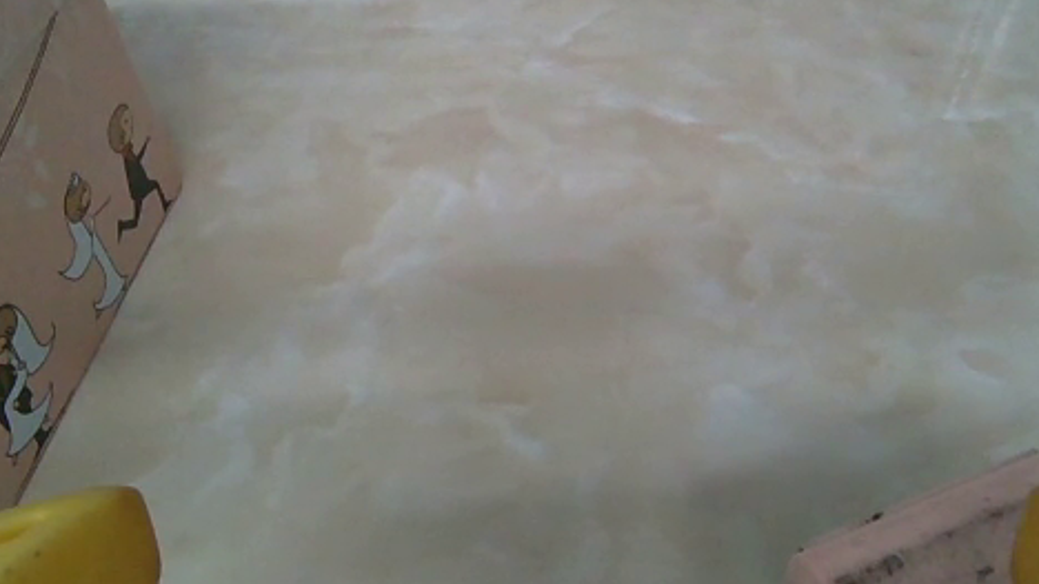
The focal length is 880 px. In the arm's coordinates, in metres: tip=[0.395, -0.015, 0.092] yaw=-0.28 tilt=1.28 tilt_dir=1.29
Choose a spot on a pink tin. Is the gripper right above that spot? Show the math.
Pink tin: at (27, 180)
Spot straight below the gripper: below the picture
Gap right in the picture ≈ -0.116 m
Gap up in the picture ≈ 0.093 m
Picture right, in the arm's axes = (cos(yaw), sin(yaw)) = (cos(-0.28), sin(-0.28)) = (0.961, -0.276)
Picture up, in the arm's axes = (-sin(yaw), cos(yaw)) = (0.276, 0.961)
Move = gap right × picture right + gap up × picture up = -0.116 × (0.961, -0.276) + 0.093 × (0.276, 0.961) = (-0.086, 0.121) m
Target = tip + move = (0.395, -0.015) + (-0.086, 0.121) = (0.309, 0.106) m
Distance to move = √((-0.086)² + 0.121²) = 0.148 m
Lined up (within 0.02 m)? 0.148 ≥ 0.02, so no
